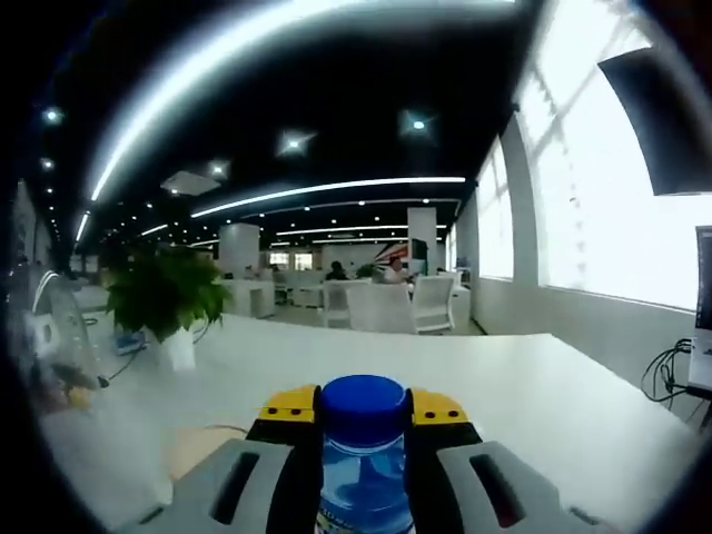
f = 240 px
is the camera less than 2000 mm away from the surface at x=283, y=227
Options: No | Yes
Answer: No
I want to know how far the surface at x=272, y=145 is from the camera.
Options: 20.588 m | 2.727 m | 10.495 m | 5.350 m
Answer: 2.727 m
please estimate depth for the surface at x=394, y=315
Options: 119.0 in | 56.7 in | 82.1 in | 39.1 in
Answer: 56.7 in
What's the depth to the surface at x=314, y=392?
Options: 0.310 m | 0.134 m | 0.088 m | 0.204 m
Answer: 0.088 m
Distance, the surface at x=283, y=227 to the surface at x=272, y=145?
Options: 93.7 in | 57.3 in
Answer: 93.7 in
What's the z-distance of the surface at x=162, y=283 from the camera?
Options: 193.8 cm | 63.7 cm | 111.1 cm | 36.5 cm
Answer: 36.5 cm
